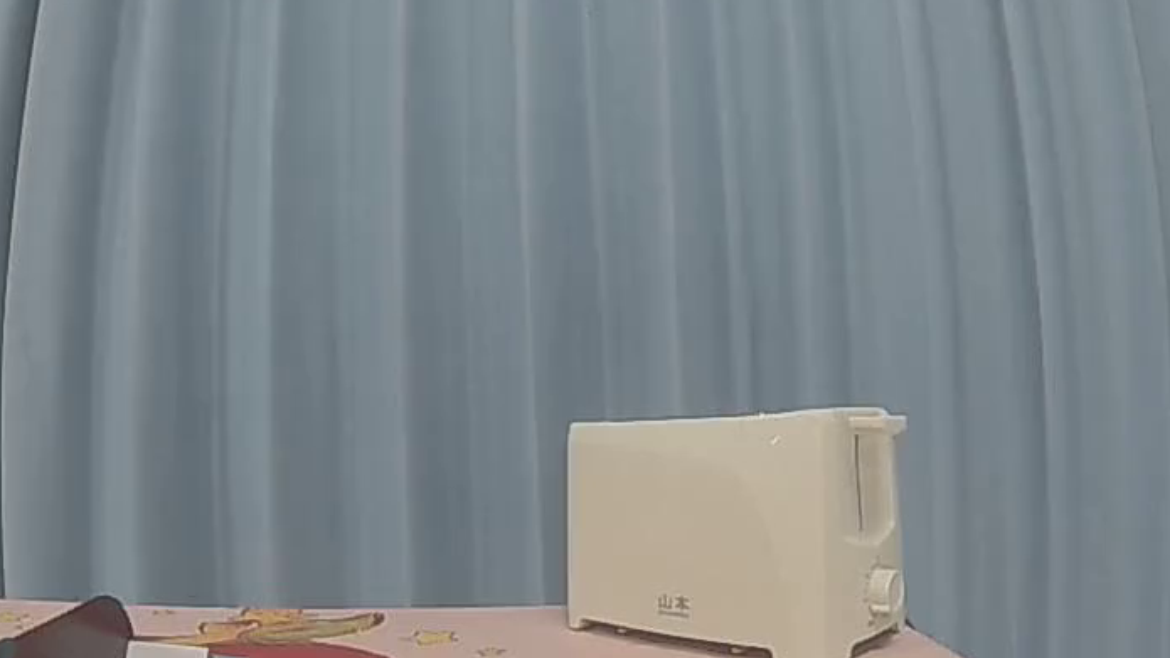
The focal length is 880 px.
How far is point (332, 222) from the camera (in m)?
1.243
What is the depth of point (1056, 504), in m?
1.234
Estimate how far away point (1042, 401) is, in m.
1.242
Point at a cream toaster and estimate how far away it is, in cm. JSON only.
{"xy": [721, 532], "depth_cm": 55.3}
